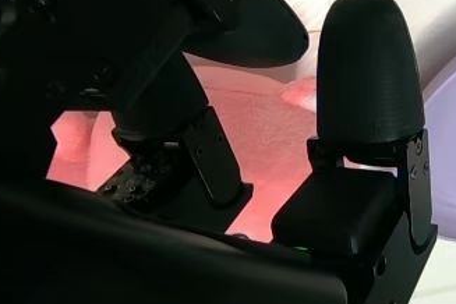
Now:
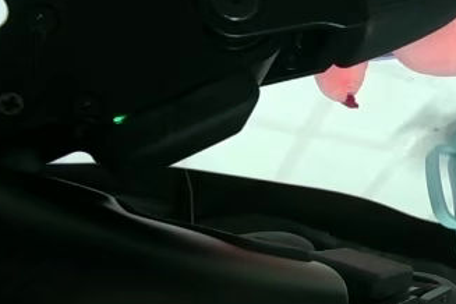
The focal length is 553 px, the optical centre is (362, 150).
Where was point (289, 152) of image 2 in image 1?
out of view
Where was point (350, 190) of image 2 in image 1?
out of view
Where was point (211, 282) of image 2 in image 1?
on the gripper
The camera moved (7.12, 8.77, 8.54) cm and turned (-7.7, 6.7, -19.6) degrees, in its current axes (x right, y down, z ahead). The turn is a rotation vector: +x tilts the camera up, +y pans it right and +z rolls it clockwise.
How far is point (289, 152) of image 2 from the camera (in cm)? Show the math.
In image 1: out of view, so can't triangulate
Depth ≈ 45.6 cm
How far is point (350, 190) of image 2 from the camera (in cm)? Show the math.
In image 1: out of view, so can't triangulate
Depth ≈ 51.8 cm
